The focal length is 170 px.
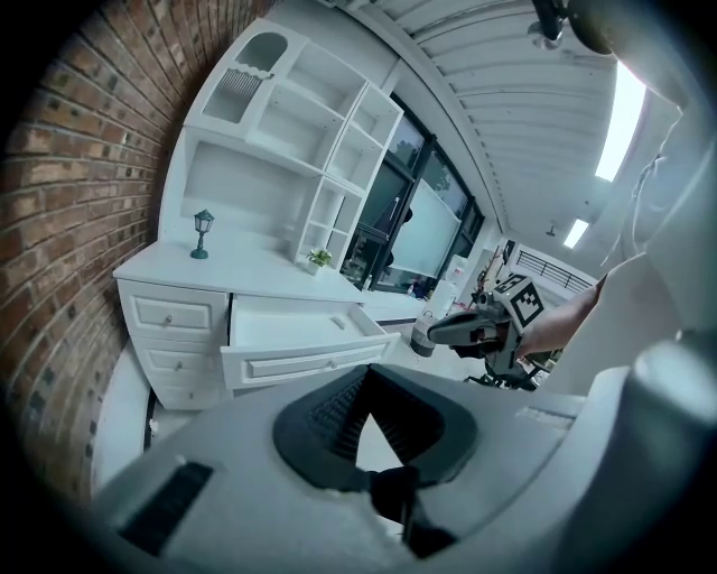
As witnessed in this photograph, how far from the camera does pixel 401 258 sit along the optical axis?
2.363m

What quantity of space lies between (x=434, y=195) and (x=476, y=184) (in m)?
1.026

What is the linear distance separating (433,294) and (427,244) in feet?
2.707

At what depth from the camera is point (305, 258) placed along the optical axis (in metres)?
1.069

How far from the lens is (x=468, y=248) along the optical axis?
137.80 inches

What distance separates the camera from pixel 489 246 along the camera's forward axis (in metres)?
3.468

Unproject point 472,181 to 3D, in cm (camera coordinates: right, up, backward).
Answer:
(187.4, 176.6, -229.5)

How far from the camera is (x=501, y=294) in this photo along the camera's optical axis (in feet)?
0.735

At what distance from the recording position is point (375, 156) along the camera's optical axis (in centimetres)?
90.5

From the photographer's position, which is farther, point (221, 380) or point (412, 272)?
point (412, 272)

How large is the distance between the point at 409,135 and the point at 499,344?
2314 millimetres

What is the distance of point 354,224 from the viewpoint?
3.300 feet

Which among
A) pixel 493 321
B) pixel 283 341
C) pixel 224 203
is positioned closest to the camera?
pixel 493 321

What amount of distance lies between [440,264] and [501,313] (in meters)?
3.206

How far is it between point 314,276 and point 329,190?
70.0 centimetres

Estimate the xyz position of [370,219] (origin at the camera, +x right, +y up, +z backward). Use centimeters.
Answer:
(9.6, 73.2, -179.8)

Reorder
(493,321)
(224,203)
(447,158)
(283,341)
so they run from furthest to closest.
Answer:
1. (447,158)
2. (224,203)
3. (283,341)
4. (493,321)

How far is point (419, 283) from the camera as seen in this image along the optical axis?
3.025 m

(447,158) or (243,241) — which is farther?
(447,158)

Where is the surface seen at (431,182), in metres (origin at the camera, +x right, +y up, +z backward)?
(0.988, 1.450, -2.064)

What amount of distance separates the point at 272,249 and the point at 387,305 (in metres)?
1.566

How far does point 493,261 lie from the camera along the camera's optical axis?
2194 millimetres

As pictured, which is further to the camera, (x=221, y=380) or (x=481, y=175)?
(x=481, y=175)
